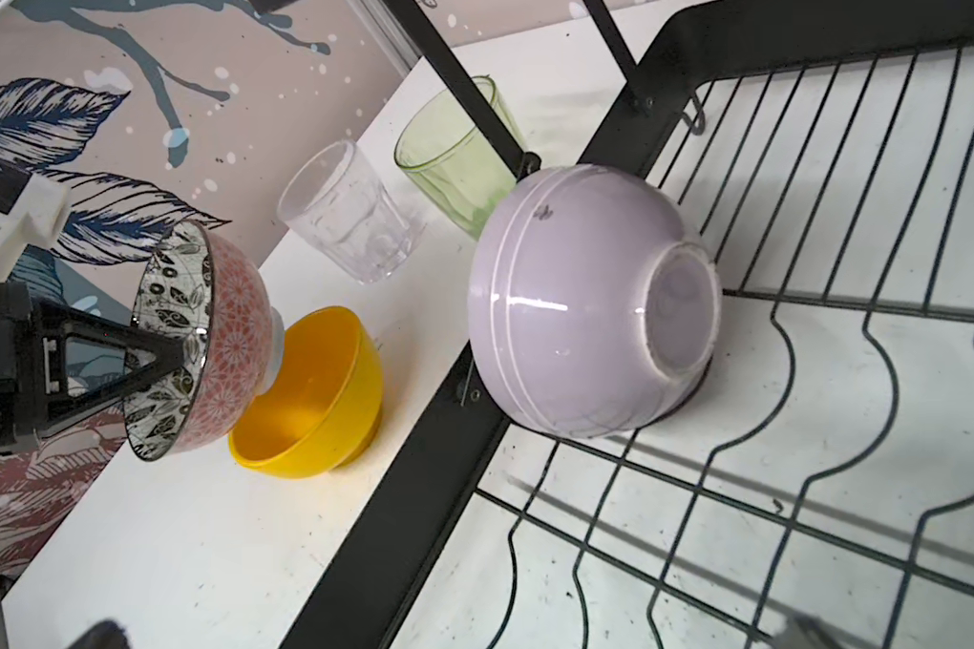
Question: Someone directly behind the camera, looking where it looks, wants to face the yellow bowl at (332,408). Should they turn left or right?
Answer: left

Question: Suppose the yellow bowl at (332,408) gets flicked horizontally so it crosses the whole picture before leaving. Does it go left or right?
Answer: right

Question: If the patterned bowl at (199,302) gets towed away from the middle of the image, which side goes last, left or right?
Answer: right

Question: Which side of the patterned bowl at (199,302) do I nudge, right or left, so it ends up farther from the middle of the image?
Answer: right

